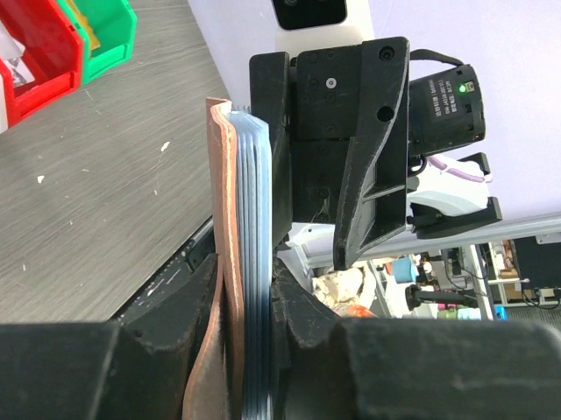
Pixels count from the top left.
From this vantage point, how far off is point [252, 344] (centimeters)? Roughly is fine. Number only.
10
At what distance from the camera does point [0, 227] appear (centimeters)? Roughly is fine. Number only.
37
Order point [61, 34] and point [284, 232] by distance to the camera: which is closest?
point [284, 232]
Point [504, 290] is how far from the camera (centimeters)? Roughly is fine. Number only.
504
